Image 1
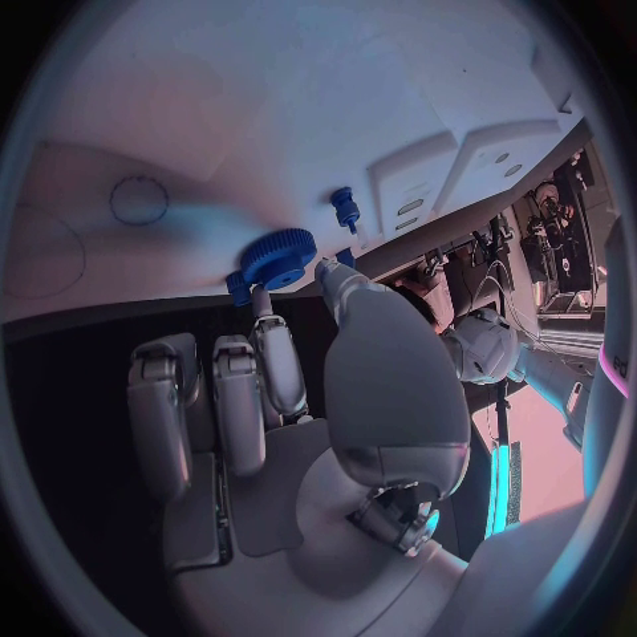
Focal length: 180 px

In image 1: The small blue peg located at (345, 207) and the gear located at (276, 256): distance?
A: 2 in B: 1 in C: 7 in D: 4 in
A
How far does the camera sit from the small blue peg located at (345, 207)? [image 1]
4 in
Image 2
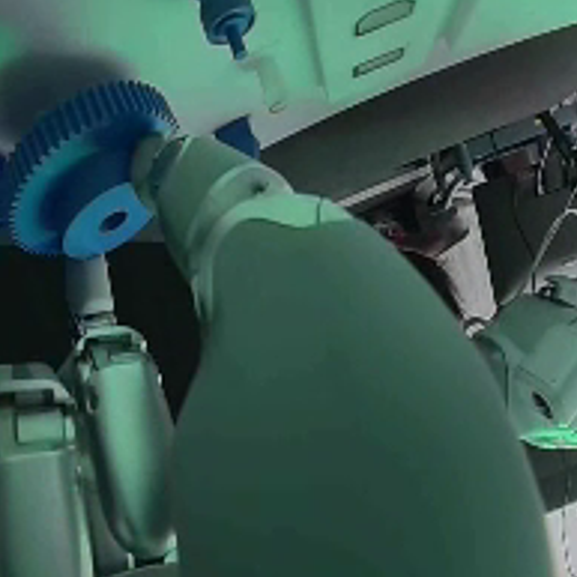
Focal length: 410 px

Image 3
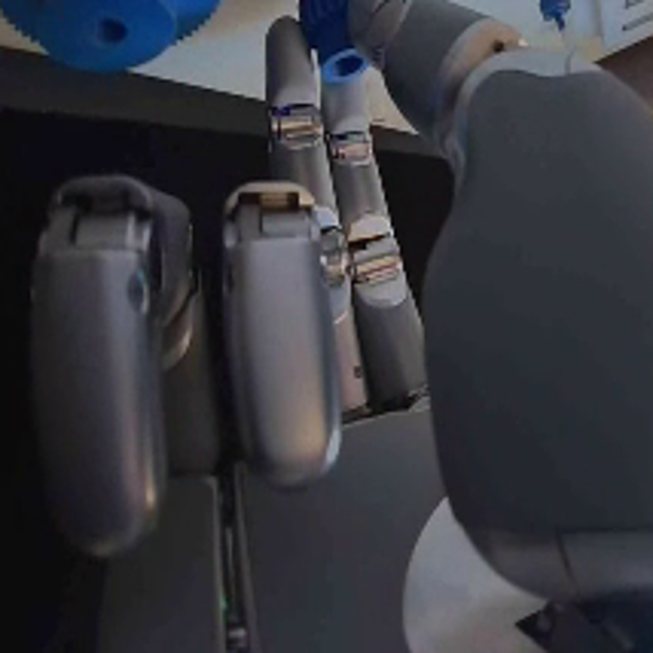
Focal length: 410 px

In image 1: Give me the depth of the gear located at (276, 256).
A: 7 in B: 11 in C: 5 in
C
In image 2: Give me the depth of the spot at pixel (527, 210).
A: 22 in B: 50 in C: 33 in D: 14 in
B
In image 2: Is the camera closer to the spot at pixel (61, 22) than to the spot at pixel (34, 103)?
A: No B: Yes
B
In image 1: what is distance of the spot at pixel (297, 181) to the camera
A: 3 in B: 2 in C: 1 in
A
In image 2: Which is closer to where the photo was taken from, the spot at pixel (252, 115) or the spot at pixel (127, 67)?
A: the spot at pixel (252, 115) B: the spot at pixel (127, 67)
B
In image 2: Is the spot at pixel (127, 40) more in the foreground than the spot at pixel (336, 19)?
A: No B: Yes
B
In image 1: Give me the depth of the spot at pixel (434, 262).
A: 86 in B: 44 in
B
